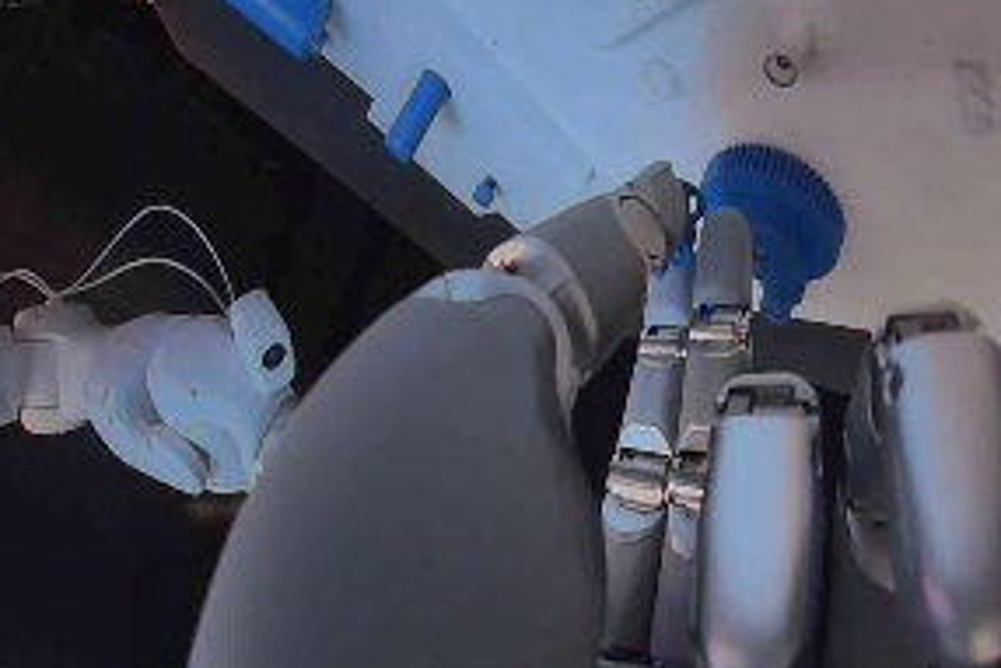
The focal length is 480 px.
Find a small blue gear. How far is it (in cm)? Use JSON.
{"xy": [796, 222], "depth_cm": 15.8}
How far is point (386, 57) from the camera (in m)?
0.24
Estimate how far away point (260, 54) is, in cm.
35.4
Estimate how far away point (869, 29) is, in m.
0.09
